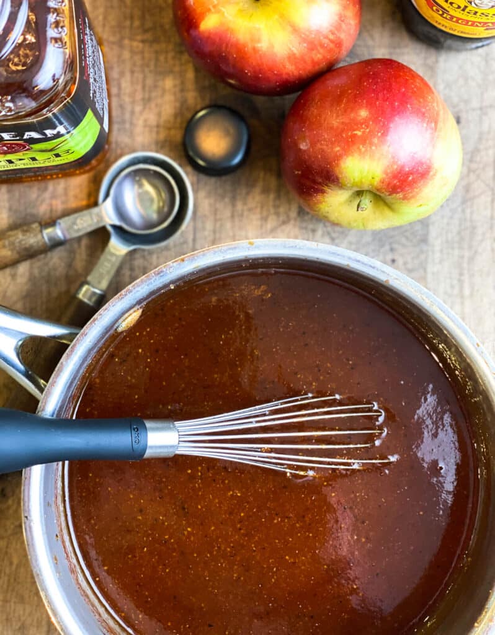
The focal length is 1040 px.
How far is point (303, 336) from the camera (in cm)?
45.6
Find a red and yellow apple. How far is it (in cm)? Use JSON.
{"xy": [370, 147], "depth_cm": 44.3}
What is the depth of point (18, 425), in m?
0.401
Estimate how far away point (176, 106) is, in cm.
49.8
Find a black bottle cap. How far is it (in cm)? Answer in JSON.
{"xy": [216, 140], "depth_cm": 48.4}
